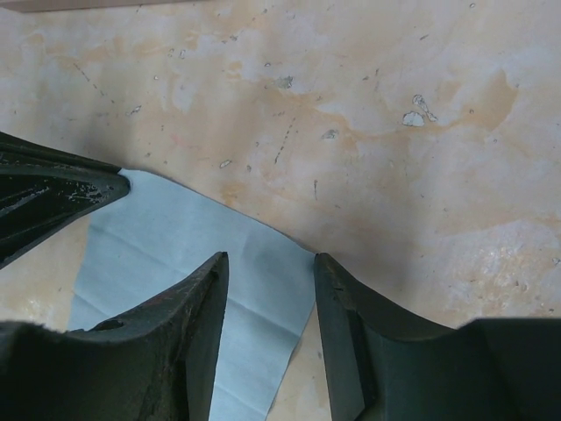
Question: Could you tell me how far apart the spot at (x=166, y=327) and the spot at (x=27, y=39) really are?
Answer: 226mm

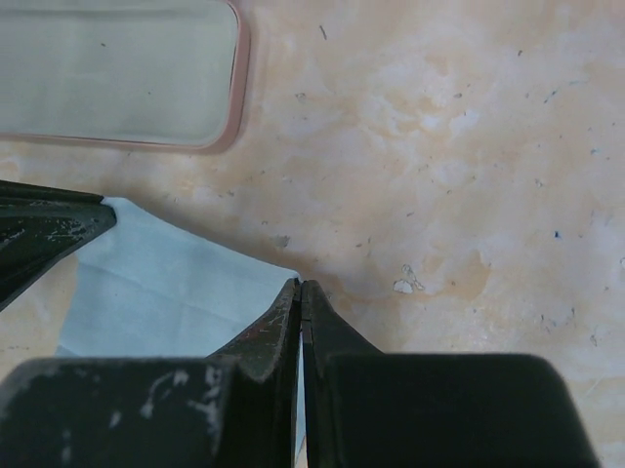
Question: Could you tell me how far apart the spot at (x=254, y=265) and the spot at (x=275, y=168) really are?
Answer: 46mm

